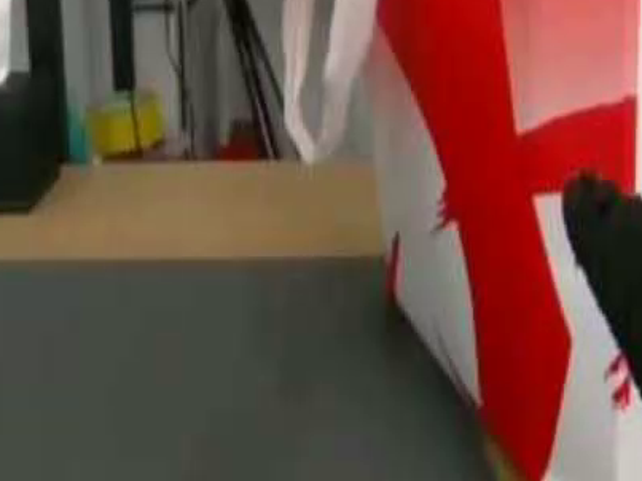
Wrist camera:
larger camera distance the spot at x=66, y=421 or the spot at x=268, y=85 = the spot at x=268, y=85
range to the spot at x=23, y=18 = 1100 millimeters
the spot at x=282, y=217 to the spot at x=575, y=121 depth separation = 415 millimeters
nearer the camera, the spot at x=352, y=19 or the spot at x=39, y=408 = the spot at x=352, y=19
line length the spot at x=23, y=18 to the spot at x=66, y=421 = 792 millimeters
